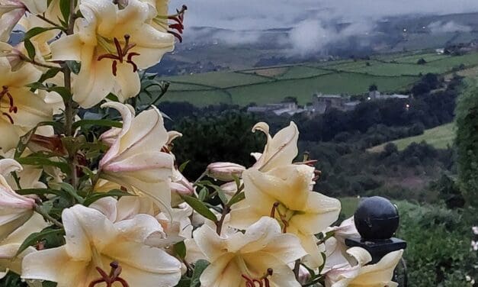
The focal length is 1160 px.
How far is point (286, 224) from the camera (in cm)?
192.4
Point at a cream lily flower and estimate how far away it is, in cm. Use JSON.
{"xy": [287, 204], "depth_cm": 191.9}
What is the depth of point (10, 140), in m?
1.925
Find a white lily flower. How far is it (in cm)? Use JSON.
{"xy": [139, 156], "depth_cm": 183.0}
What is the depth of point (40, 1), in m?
1.890
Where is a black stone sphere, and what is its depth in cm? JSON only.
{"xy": [376, 218], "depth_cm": 240.2}
